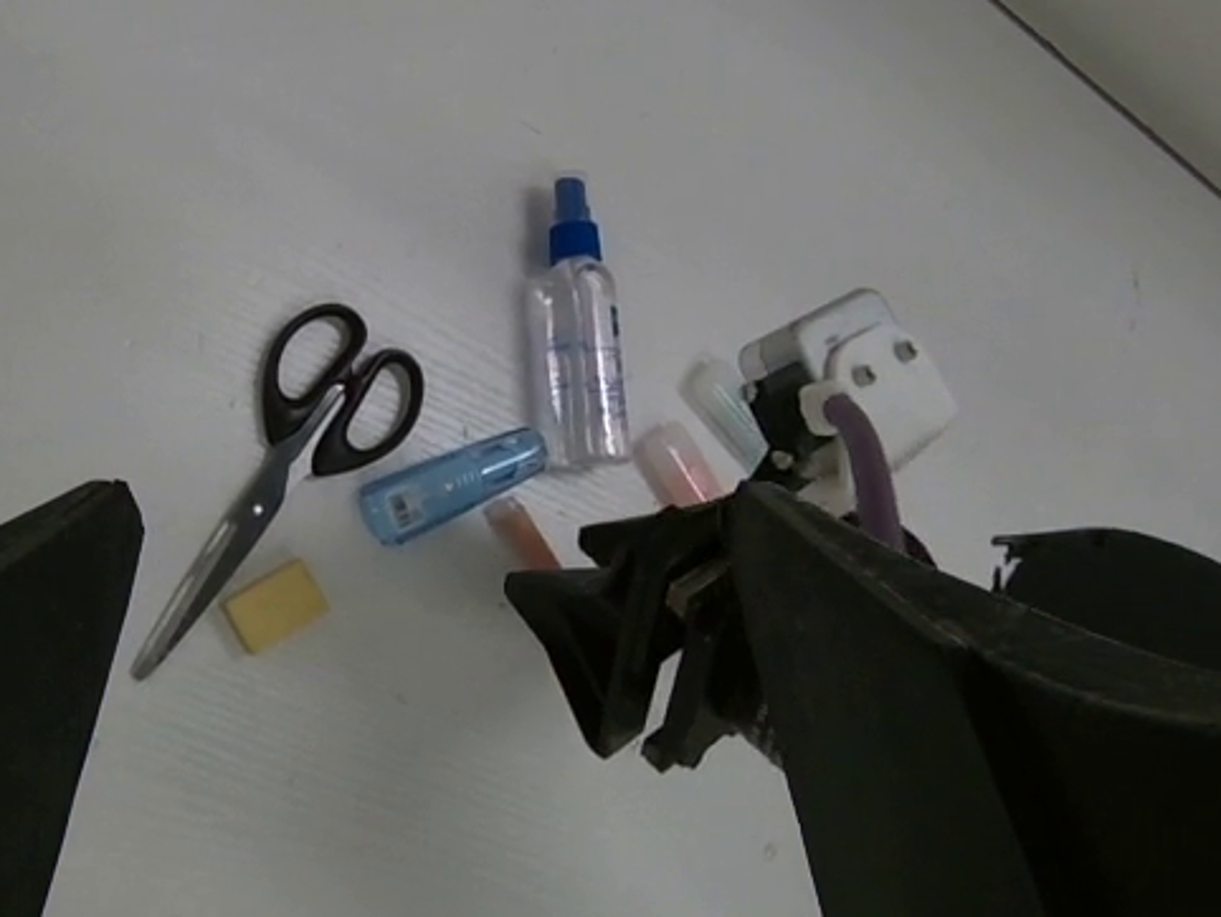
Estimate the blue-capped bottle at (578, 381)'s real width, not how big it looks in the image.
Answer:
My estimate is 37 millimetres.
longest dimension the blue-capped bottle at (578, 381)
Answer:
Around 127 millimetres long.
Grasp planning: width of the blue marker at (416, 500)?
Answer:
Maybe 24 millimetres.
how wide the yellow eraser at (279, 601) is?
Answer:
About 22 millimetres, judging by the image.
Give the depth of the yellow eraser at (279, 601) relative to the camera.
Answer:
I'd say 359 millimetres.
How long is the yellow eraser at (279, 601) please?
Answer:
Around 32 millimetres long.
